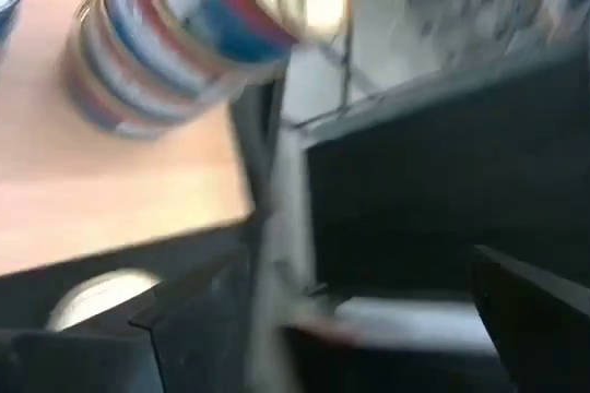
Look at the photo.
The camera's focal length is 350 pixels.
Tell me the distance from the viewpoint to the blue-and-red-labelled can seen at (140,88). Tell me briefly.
Maybe 17.6 cm.
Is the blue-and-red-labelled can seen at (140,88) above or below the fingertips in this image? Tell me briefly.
The blue-and-red-labelled can seen at (140,88) appears above the fingertips in the image.
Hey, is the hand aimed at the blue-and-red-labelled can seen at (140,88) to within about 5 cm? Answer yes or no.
no
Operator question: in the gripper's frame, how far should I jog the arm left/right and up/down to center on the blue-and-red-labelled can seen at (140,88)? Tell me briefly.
Go 10.4 cm left and 4.6 cm up.
